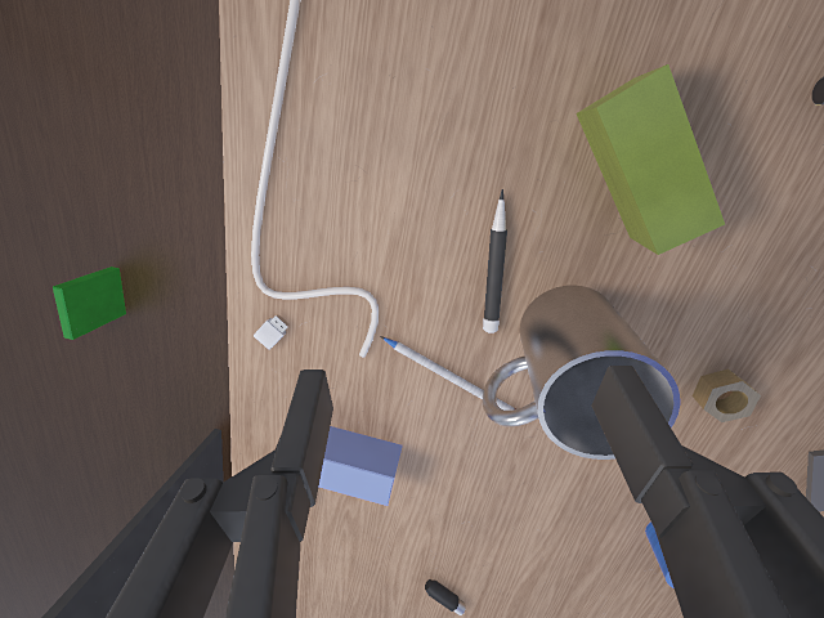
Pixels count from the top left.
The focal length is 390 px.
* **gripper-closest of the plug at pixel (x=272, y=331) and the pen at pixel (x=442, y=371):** The pen.
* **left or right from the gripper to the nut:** Right.
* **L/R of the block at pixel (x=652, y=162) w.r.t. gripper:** Right.
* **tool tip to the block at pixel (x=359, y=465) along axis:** 10.5cm.
